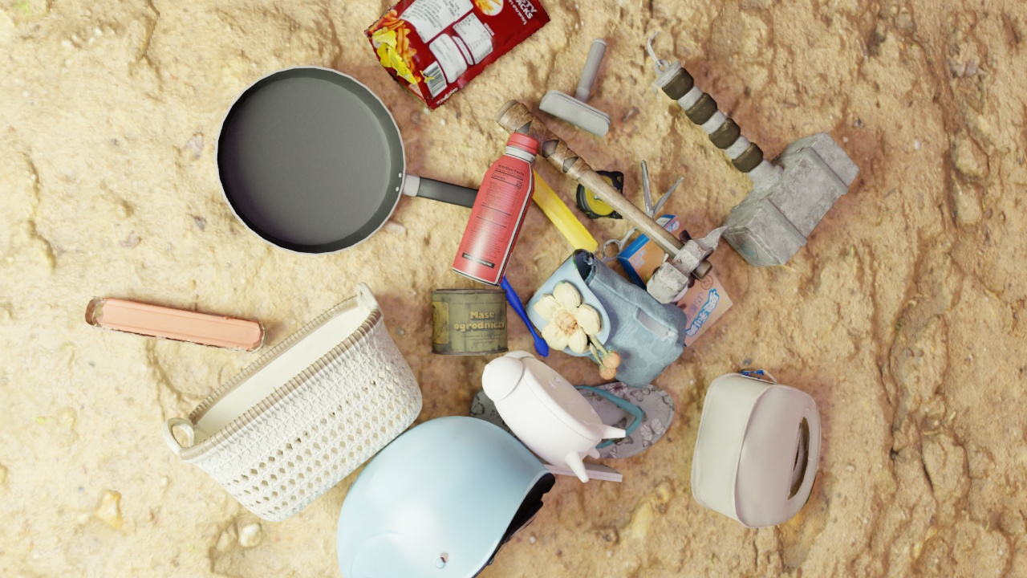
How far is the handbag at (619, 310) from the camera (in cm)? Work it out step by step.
Opposite edges: (548, 278), (676, 360)
True size ≈ 18.1 cm
Size in the image = sqrt((676 - 548)^2 + (360 - 278)^2) = 152 px
Focal length ≈ 740 px
Distance = focal length * true size / size in the image = 740 * 18.1 / 152 = 88.1 cm
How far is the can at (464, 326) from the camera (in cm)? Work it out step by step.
Opposite edges: (431, 322), (507, 322)
True size ≈ 8.8 cm
Size in the image = 507 - 431 = 76 px
Distance = focal length * true size / size in the image = 740 * 8.8 / 76 = 85.7 cm
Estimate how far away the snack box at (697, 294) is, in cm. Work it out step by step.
Opposite edges: (639, 234), (713, 324)
True size ≈ 14.8 cm
Size in the image = sqrt((713 - 639)^2 + (324 - 234)^2) = 117 px
Distance = focal length * true size / size in the image = 740 * 14.8 / 117 = 93.6 cm
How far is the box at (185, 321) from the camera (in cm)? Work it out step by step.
Opposite edges: (86, 309), (264, 339)
True size ≈ 19.7 cm
Size in the image = sqrt((264 - 86)^2 + (339 - 309)^2) = 181 px
Distance = focal length * true size / size in the image = 740 * 19.7 / 181 = 80.5 cm
